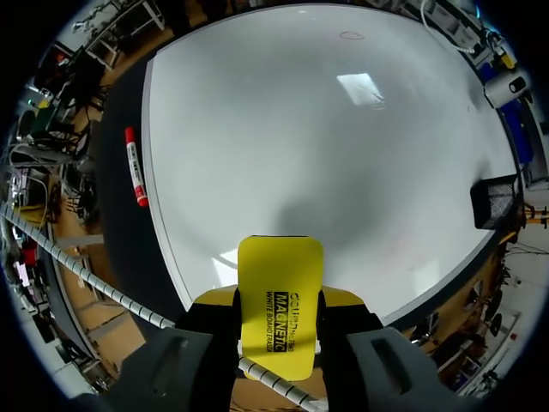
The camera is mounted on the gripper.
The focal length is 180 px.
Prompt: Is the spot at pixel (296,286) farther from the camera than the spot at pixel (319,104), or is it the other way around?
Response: The spot at pixel (319,104) is farther.

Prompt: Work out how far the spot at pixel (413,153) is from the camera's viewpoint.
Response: I'd say 17.2 cm.

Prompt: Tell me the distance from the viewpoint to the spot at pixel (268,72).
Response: It's roughly 18.5 cm from the lens.

